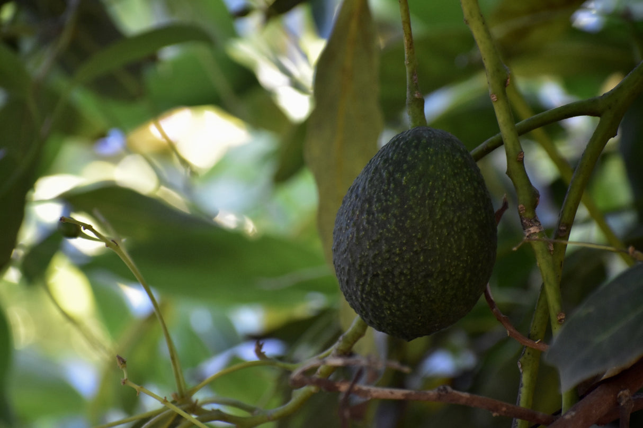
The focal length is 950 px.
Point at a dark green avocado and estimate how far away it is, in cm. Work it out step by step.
Position in the image: (415, 234)
Opposite edges: (398, 337), (432, 128)
Span in pixels = sqrt((432 - 398)^2 + (337 - 128)^2) = 212 px
Real span ≈ 9.1 cm
Distance = focal length * real span / span in pixels = 950 * 9.1 / 212 = 40.8 cm
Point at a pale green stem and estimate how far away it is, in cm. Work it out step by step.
Position in the image: (150, 296)
Opposite edges: (73, 218), (184, 395)
Span in pixels = sqrt((184 - 73)^2 + (395 - 218)^2) = 209 px
Real span ≈ 10.4 cm
Distance = focal length * real span / span in pixels = 950 * 10.4 / 209 = 47.3 cm
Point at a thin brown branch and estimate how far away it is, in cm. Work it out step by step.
Position in the image: (427, 395)
Opposite edges: (291, 378), (555, 416)
Span in pixels = sqrt((555 - 291)^2 + (416 - 378)^2) = 267 px
Real span ≈ 11.1 cm
Distance = focal length * real span / span in pixels = 950 * 11.1 / 267 = 39.5 cm
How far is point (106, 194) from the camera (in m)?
0.718
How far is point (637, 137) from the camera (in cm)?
68.4
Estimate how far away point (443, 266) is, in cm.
39.8
